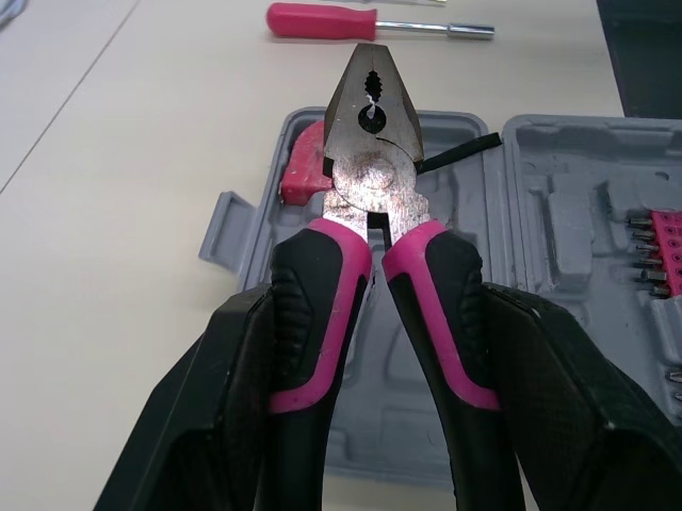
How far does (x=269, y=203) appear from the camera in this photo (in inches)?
8.84

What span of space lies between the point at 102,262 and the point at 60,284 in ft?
0.08

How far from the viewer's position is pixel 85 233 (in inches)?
9.83

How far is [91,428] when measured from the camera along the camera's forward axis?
19.2cm

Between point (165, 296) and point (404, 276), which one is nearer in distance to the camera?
point (404, 276)

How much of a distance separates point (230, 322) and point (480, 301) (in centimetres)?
5.1

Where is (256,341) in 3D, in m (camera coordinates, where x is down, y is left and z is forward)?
(0.014, 0.015, 0.072)

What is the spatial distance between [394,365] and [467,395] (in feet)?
0.36

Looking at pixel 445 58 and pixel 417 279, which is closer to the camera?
pixel 417 279

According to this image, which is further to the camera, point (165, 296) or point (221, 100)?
point (221, 100)

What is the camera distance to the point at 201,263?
232mm

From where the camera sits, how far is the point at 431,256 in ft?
0.30

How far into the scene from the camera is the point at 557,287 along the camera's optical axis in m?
0.20

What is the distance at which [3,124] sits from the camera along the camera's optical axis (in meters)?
0.31

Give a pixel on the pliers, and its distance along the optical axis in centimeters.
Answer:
(371, 137), 11.1 centimeters

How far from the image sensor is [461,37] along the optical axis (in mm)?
322

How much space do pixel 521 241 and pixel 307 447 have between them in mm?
160

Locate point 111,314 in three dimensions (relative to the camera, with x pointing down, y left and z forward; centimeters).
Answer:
(3.0, 12.4, 22.0)
